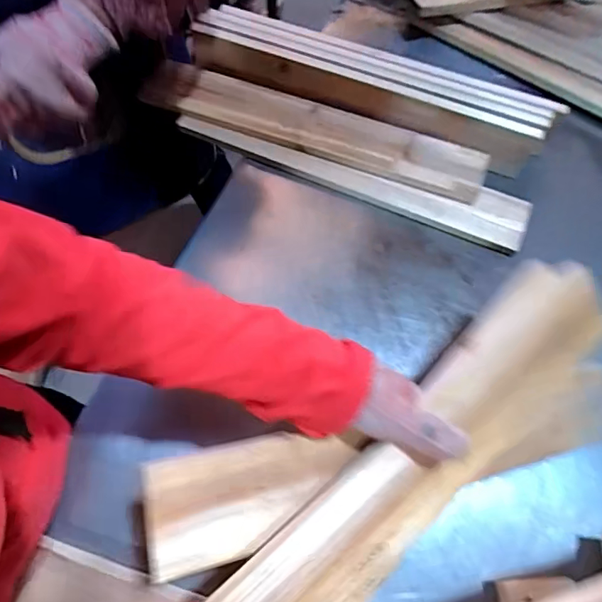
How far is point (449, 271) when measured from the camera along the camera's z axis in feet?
1.918

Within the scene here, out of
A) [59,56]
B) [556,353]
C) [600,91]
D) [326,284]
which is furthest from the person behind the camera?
[600,91]

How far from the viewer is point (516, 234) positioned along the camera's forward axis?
592 millimetres

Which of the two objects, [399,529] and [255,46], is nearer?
[399,529]

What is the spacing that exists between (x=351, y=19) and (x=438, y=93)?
0.814 ft

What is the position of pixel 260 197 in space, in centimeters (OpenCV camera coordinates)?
(-5.5, -14.1, 63.0)

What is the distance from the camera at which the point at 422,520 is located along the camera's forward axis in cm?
36.2

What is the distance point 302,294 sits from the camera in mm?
588

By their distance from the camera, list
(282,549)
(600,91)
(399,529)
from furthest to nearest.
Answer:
(600,91), (399,529), (282,549)

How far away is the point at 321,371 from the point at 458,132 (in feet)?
1.458

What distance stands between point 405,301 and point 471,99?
0.284m

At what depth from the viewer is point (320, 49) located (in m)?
0.631

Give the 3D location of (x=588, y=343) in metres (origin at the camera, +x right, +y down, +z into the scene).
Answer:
(0.261, 0.038, 0.417)

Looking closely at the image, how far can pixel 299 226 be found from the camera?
0.623 meters

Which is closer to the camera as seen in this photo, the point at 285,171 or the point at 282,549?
the point at 282,549

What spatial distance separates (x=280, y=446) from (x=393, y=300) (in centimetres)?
28.6

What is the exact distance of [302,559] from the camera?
1.048 feet

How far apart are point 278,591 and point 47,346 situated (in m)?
0.224

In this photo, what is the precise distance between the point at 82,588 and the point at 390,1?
0.861 m

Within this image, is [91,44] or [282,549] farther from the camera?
[91,44]

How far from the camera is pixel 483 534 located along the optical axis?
0.470 metres

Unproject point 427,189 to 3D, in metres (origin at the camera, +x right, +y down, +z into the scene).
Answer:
(0.167, -0.148, 0.611)

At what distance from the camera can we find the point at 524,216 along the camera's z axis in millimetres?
600
